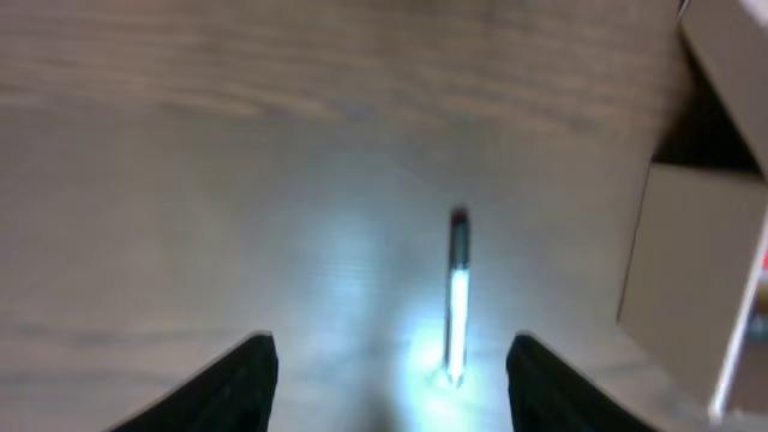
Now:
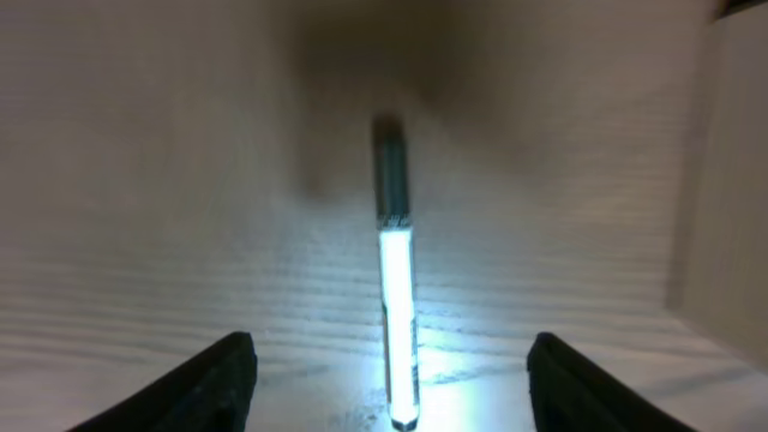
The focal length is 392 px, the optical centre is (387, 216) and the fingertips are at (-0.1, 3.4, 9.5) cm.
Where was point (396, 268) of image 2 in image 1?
[459, 291]
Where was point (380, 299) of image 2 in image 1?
[447, 306]
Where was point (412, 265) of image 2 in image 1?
[468, 289]
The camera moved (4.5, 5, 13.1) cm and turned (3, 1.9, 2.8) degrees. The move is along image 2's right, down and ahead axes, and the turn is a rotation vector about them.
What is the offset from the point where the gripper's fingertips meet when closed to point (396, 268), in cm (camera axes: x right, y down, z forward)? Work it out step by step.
Same point in image 1: (459, 291)
Lens distortion: small
Without the rotation = (459, 291) rotated by (-3, -1.9, -2.8) degrees = (450, 309)
Shift in x = 450 - 396 = 54 px
Pixels from centre = 450 - 387 = 63 px
Depth = (focal length * move right - pixels from centre * move ahead) / shift = (392 * 4.5 - 63 * 13.1) / 54 = (1764 - 825.3) / 54 = 938.7 / 54 = 17.4 cm
Right of the camera = (x - centre x) * depth / focal length = (396 - 387) * 17.4 / 392 = 0.4 cm
Down from the camera = (y - centre y) * depth / focal length = (268 - 216) * 17.4 / 392 = 2.3 cm
From the fingertips = (right, down, depth) - fingertips = (0.4, 2.3, 17.4) - (-0.1, 3.4, 9.5) = (0.5, -1.1, 7.9) cm
Between the fingers? no
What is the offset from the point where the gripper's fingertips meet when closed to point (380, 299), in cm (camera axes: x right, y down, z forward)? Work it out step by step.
Same point in image 1: (447, 306)
Lens distortion: small
Without the rotation = (447, 306) rotated by (-3, -1.9, -2.8) degrees = (439, 325)
Shift in x = 439 - 380 = 59 px
Pixels from centre = 439 - 387 = 52 px
Depth = (focal length * move right - pixels from centre * move ahead) / shift = (392 * 4.5 - 52 * 13.1) / 59 = (1764 - 681.2) / 59 = 1082.8 / 59 = 18.4 cm
Right of the camera = (x - centre x) * depth / focal length = (380 - 387) * 18.4 / 392 = -0.3 cm
Down from the camera = (y - centre y) * depth / focal length = (299 - 216) * 18.4 / 392 = 3.9 cm
From the fingertips = (right, down, depth) - fingertips = (-0.3, 3.9, 18.4) - (-0.1, 3.4, 9.5) = (-0.2, 0.5, 8.9) cm
Between the fingers? no
